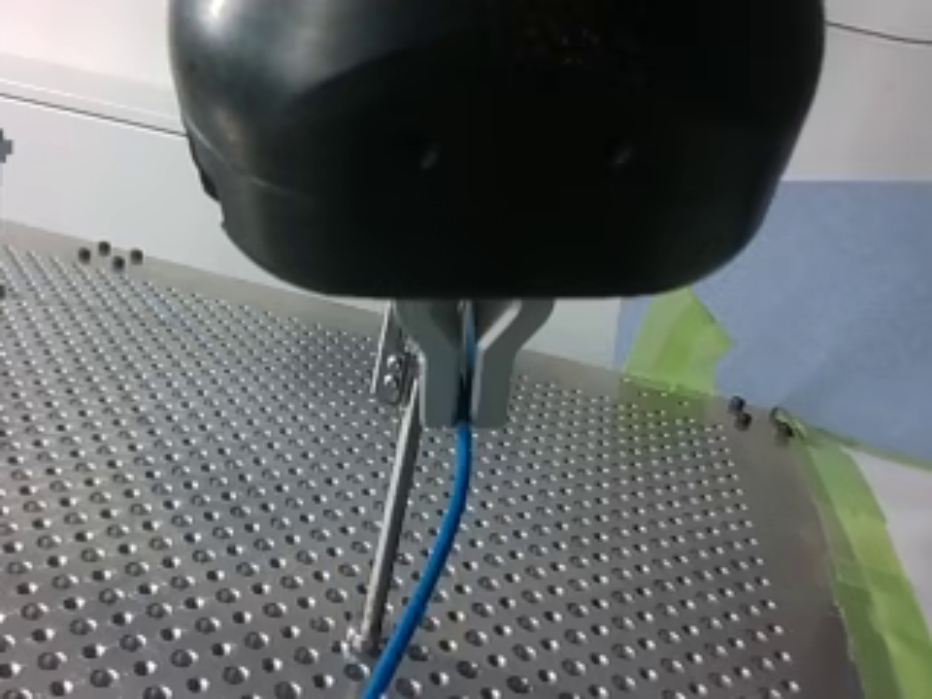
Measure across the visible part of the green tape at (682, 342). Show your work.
Actual size ≈ 6.7 cm
Edges: (642, 326), (722, 354)
Apparent size = √((722 − 642)² + (354 − 326)²) = 85 px
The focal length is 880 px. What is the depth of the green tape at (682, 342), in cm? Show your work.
Distance = focal length × actual size ÷ apparent size = 880 × 6.7 ÷ 85 = 69.4 cm
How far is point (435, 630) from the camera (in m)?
0.361
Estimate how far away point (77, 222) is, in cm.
127.5
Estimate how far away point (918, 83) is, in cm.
114.0
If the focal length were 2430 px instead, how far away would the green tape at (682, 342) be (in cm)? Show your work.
Distance = focal length × actual size ÷ apparent size = 2430 × 6.7 ÷ 85 = 191.5 cm
